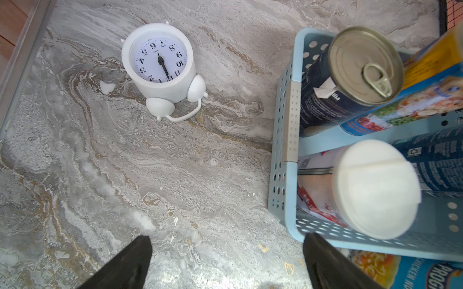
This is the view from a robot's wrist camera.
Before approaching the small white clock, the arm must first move 9 cm left and 8 cm up.
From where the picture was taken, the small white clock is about 21 cm away.
